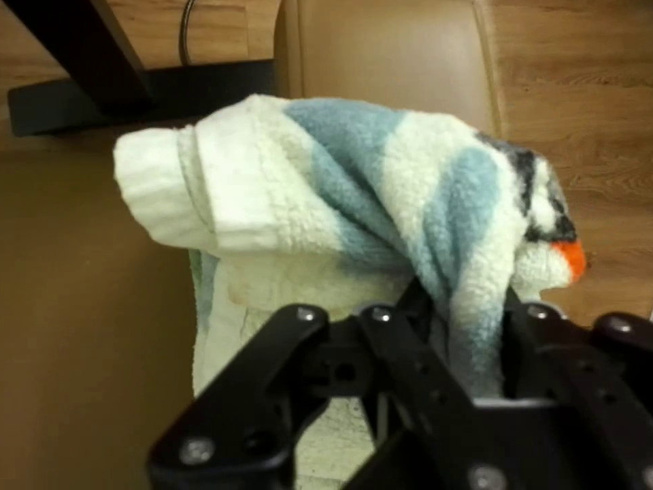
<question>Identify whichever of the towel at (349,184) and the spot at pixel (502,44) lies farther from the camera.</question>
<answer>the spot at pixel (502,44)</answer>
